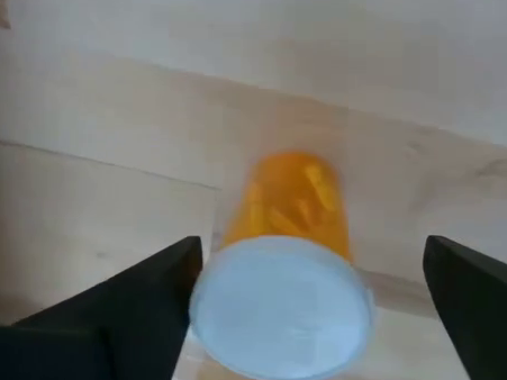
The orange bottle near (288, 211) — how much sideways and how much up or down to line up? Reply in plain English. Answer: For a straight-on approach to the orange bottle near (288, 211), shift the end effector 0.8 cm left and 1.4 cm up.
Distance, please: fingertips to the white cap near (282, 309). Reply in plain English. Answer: Distance from the claw tips to the white cap near (282, 309) is estimated at 3.0 cm.
